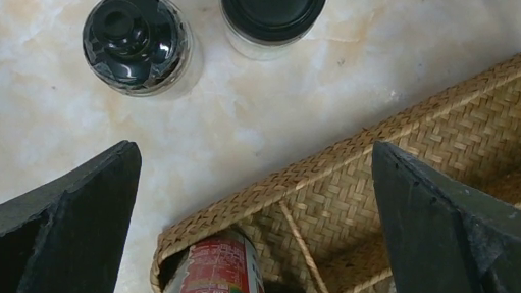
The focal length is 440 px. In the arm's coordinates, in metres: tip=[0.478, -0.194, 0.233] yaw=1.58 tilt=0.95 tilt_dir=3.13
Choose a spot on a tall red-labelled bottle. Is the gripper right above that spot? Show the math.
Tall red-labelled bottle: pixel (217, 290)
Spot straight below the gripper: (246, 141)
Offset right in the image ~ -0.017 m
Offset up in the image ~ -0.072 m
Image right, in the arm's axes = (cos(yaw), sin(yaw)) = (cos(1.58), sin(1.58)) = (-0.009, 1.000)
Image up, in the arm's axes = (-sin(yaw), cos(yaw)) = (-1.000, -0.009)
Move = offset right * image right + offset up * image up = -0.017 * (-0.009, 1.000) + (-0.072) * (-1.000, -0.009) = (0.072, -0.016) m
Target = tip + move = (0.478, -0.194) + (0.072, -0.016) = (0.550, -0.210) m
Distance to move = sqrt(0.072**2 + (-0.016)**2) = 0.074 m
Lined up (within 0.02 m)? 0.074 >= 0.02, so no
